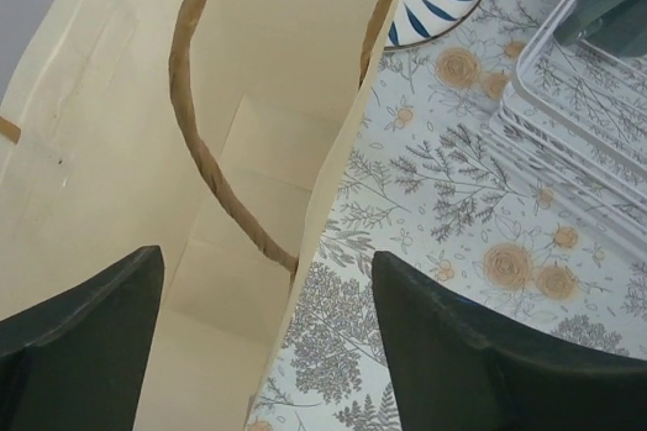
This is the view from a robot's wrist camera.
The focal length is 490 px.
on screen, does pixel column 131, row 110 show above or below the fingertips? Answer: above
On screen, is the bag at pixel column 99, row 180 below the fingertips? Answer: no
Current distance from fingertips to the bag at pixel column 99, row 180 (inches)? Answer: ~5.3 inches
